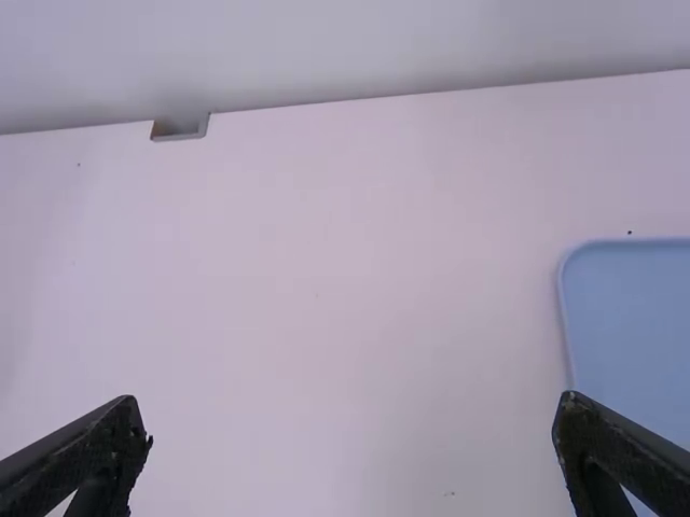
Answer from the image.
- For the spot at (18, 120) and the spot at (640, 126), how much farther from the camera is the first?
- 13.5 cm
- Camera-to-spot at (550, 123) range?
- 38.1 cm
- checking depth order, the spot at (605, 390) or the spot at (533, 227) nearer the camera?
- the spot at (605, 390)
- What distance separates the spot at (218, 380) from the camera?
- 33.1 cm
